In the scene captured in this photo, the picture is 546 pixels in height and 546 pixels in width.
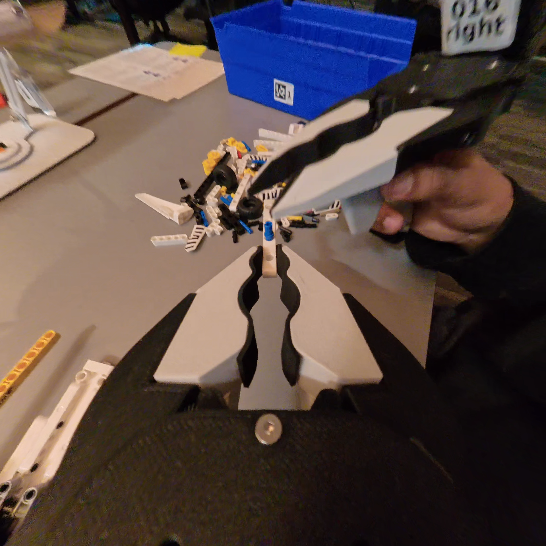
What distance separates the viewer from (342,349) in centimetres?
7.3

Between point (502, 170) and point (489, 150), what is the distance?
24.9 centimetres

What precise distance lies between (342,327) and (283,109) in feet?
1.54

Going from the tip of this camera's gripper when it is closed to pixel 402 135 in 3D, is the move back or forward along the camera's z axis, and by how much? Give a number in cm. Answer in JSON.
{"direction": "back", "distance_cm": 4.0}

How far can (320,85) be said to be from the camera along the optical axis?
1.167 feet

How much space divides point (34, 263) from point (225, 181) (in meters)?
0.23

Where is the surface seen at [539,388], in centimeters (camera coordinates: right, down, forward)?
(19.7, 8.5, 16.9)

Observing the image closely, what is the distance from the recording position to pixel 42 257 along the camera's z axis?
24.8 centimetres

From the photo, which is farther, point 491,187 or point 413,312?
point 413,312

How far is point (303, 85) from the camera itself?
37.1 cm

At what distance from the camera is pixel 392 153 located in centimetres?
10.8

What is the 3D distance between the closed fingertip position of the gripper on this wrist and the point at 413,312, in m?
0.16

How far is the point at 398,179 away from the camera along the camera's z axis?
134 mm

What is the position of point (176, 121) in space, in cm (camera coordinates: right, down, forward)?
(-17.0, -26.8, 40.4)

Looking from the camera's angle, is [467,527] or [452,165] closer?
[467,527]

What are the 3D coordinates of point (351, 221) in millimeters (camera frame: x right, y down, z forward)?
(49, -32, 143)

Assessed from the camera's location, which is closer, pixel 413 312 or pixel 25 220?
pixel 413 312

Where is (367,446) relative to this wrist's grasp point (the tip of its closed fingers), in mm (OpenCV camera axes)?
(20, 50, -105)

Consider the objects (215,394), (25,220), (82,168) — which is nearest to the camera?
(215,394)

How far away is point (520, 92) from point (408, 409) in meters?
3.59

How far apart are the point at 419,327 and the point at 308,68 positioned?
394mm

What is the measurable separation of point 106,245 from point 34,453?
187 mm

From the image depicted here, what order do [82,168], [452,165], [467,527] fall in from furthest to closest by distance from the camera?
[82,168] → [452,165] → [467,527]

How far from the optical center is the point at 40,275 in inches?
9.29

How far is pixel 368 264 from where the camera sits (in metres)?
0.25

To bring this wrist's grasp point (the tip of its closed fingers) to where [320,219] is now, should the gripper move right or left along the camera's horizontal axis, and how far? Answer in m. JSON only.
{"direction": "right", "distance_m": 0.059}

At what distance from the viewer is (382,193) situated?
0.464ft
